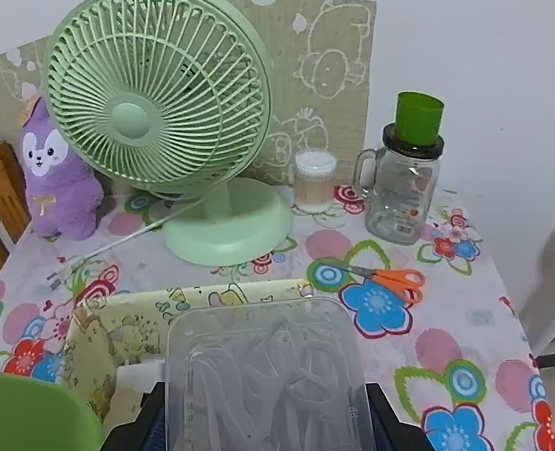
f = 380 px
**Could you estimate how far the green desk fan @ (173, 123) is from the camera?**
The camera is 28.5 cm from the green desk fan @ (173, 123).

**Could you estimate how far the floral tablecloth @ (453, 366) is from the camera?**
The camera is 32.8 cm from the floral tablecloth @ (453, 366).

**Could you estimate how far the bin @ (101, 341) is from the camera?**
The camera is 29.1 cm from the bin @ (101, 341).

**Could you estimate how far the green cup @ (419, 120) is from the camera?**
The camera is 37.1 cm from the green cup @ (419, 120).

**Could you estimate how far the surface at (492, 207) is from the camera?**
The camera is 60.8 cm from the surface at (492, 207).

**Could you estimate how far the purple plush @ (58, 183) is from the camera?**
The camera is 44.9 cm from the purple plush @ (58, 183).

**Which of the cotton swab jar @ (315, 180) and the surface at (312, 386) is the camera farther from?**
The farther one is the cotton swab jar @ (315, 180).

